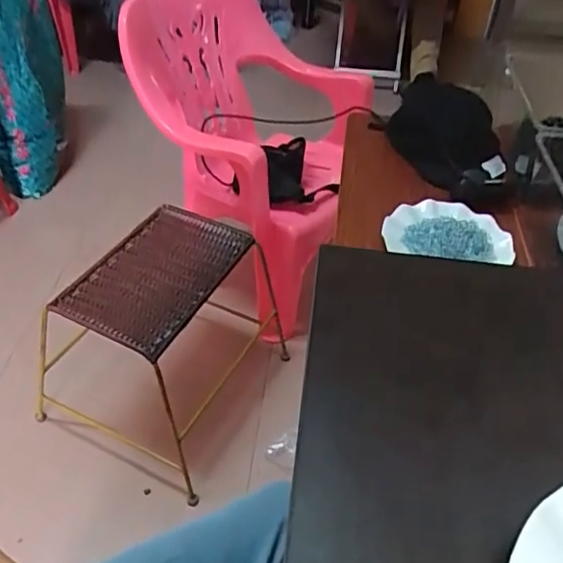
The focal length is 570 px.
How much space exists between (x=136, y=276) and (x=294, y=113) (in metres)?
0.540

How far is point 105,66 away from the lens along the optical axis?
2003mm

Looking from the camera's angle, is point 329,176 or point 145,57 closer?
point 145,57

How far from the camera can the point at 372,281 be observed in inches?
18.90

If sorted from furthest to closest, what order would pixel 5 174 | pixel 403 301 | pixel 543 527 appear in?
pixel 5 174 > pixel 403 301 > pixel 543 527

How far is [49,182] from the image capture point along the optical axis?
1631mm

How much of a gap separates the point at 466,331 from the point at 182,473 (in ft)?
2.367

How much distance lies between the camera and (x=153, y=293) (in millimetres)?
995

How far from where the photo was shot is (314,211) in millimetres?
1148

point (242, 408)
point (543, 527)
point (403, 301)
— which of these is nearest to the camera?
point (543, 527)

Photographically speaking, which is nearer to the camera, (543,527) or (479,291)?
(543,527)

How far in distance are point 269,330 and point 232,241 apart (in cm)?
23.9

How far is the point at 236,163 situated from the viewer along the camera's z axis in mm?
1041

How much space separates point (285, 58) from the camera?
48.98 inches

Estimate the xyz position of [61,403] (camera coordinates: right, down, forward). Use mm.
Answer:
(-420, 234, 1097)

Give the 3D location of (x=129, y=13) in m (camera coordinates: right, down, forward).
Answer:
(-0.284, -0.499, 1.068)

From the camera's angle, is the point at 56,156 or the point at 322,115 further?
the point at 56,156

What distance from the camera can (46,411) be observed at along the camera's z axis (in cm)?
113.9

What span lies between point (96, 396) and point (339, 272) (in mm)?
739

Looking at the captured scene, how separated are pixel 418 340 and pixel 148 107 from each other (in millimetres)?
831

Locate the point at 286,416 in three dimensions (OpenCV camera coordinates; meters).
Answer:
(0.011, 0.273, 1.158)

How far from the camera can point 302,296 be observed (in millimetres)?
1281

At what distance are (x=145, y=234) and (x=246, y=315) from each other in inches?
11.26
